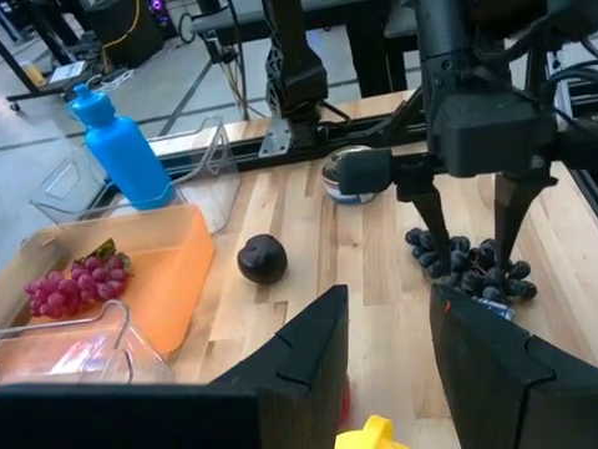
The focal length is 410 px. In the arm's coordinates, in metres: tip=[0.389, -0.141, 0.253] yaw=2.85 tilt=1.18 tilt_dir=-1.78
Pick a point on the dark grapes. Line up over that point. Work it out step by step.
Dark grapes: pixel (476, 265)
Spot straight below the gripper: below the image
Offset right in the image ~ 0.071 m
Offset up in the image ~ 0.212 m
Image right, in the arm's axes = (cos(yaw), sin(yaw)) = (cos(2.85), sin(2.85)) = (-0.958, 0.287)
Image up, in the arm's axes = (-sin(yaw), cos(yaw)) = (-0.287, -0.958)
Move = offset right * image right + offset up * image up = 0.071 * (-0.958, 0.287) + 0.212 * (-0.287, -0.958) = (-0.129, -0.183) m
Target = tip + move = (0.389, -0.141) + (-0.129, -0.183) = (0.260, -0.324) m
Length of the move = sqrt((-0.129)**2 + (-0.183)**2) = 0.224 m
Lined up to begin with (within 0.02 m)? 0.224 >= 0.02, so no
